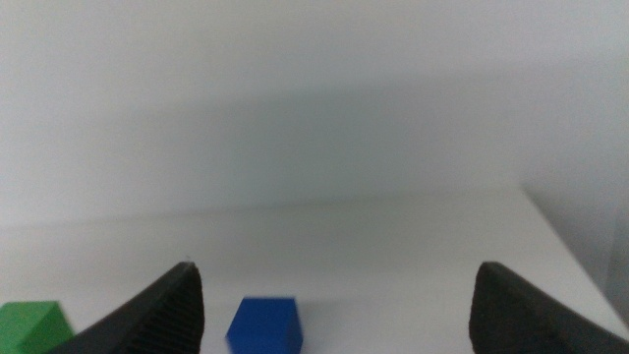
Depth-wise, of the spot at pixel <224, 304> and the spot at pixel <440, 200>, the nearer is the spot at pixel <224, 304>.
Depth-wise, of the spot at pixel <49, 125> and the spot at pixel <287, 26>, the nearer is the spot at pixel <287, 26>.
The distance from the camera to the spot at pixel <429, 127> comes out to 61 cm.
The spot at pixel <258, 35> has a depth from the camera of 58 cm.
